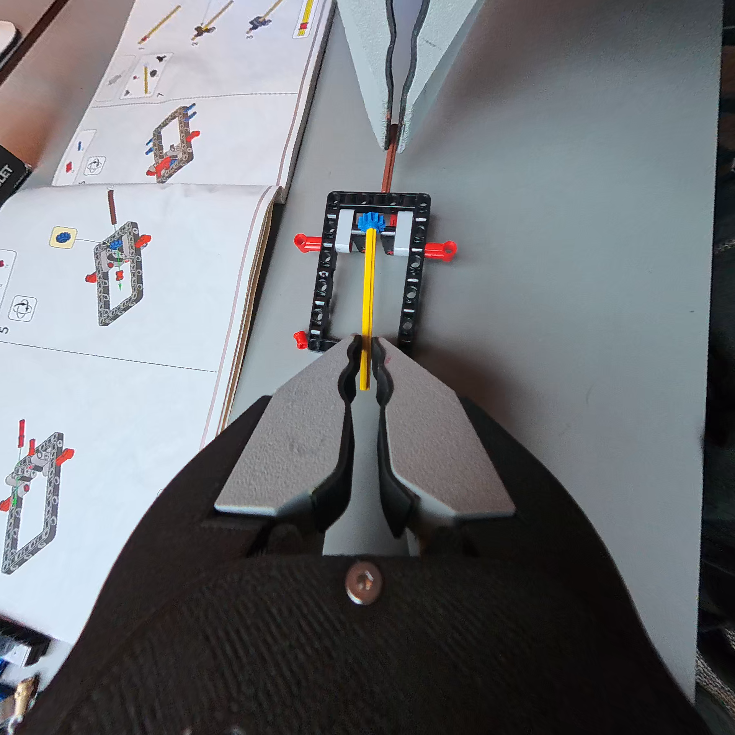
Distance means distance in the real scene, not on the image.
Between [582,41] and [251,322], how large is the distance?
29.1 centimetres

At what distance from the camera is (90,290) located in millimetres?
199

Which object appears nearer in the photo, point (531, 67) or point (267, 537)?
point (267, 537)

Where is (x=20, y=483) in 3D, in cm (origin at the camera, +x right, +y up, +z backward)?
(-19.5, -6.5, -17.3)

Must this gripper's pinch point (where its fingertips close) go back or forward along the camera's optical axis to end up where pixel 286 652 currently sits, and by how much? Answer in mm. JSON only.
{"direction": "back", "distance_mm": 109}

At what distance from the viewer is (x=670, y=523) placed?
129mm

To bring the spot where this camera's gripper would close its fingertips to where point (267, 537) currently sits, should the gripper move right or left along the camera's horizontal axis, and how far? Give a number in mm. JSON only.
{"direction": "left", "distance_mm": 19}

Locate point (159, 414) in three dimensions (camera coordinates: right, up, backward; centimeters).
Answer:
(-11.7, -2.6, -17.3)

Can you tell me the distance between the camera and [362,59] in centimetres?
13.7

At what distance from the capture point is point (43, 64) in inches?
11.54

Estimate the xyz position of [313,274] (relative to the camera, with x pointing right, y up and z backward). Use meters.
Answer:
(-0.033, 0.057, -0.188)

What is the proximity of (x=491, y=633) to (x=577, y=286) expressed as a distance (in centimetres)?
17.1

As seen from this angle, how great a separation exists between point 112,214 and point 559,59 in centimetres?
31.9

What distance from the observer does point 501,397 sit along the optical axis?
0.15 meters

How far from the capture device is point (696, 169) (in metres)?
0.17

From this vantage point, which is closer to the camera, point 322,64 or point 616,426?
point 616,426

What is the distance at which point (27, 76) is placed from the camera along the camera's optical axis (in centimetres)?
29.1

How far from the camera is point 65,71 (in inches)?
11.19

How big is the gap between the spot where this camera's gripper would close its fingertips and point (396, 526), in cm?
8.8

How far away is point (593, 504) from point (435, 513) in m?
0.11

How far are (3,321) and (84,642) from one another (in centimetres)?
25.7

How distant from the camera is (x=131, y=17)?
285mm

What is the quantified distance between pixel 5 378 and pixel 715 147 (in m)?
0.44

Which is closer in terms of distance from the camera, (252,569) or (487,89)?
(252,569)

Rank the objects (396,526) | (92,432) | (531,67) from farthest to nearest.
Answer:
1. (531,67)
2. (92,432)
3. (396,526)

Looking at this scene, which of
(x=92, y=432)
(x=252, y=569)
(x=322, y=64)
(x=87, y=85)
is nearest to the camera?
(x=252, y=569)

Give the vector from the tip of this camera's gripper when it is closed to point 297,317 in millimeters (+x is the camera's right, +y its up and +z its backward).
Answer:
(-41, 14, -29)
